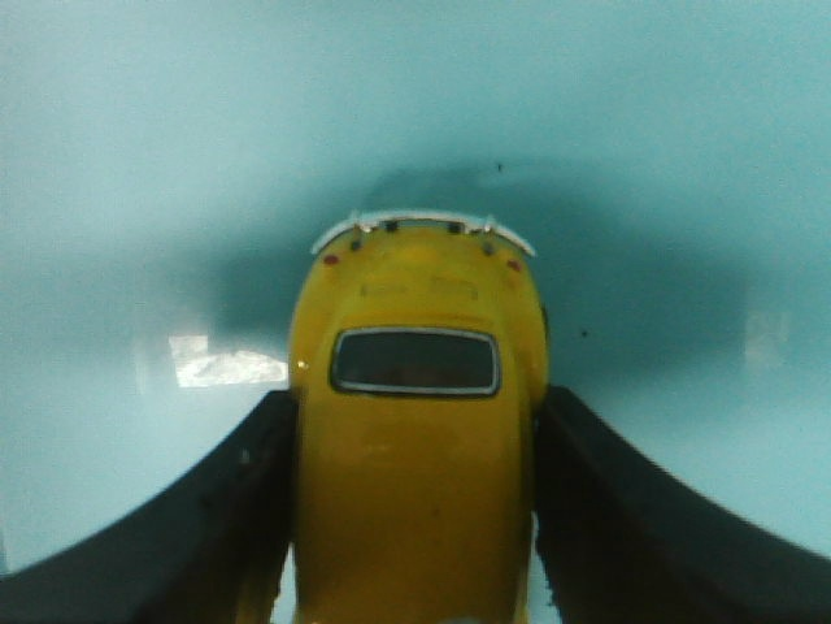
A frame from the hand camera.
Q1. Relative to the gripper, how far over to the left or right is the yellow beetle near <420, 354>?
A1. right by 0.001 m

